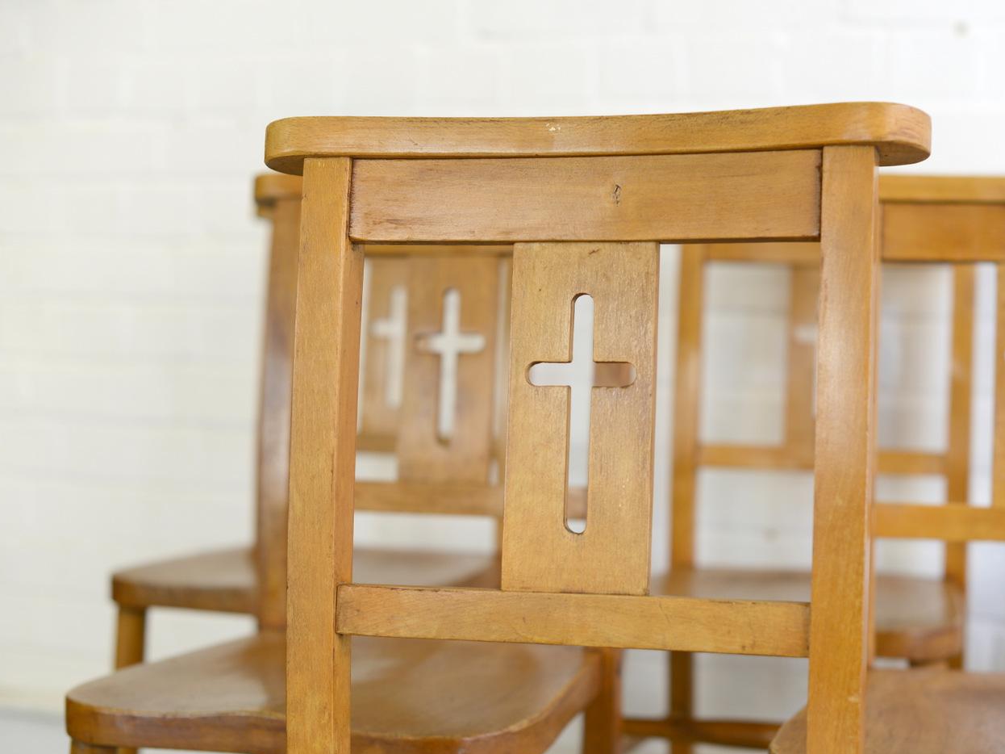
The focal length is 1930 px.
> How far does point (x=433, y=458) lie from the point of view of this shot?
1: 54cm
2: 170cm
3: 95cm
2
> How far does the chair seat at (x=387, y=701) lie from the point of view of this shot?
1: 368cm
2: 136cm
3: 224cm
4: 606cm
2
> How far does point (x=782, y=167) lie from the point of view of this shot?
1: 245cm
2: 113cm
2
